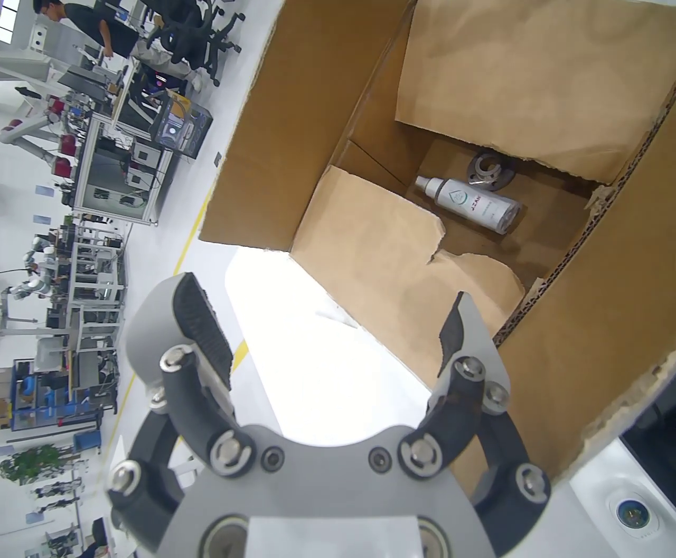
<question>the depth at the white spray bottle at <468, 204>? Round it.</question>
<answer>About 30 cm.</answer>
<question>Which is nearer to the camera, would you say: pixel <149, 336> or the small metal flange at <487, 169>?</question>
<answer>Pixel <149, 336>.</answer>
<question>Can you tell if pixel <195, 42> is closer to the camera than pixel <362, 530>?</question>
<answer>No.</answer>
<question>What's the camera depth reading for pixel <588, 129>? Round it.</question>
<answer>About 16 cm.</answer>
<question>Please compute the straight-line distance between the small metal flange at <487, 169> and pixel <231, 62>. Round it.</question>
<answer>About 304 cm.</answer>
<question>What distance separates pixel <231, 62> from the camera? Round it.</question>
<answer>About 232 cm.</answer>
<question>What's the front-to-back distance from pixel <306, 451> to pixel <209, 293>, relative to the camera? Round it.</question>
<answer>About 209 cm.</answer>
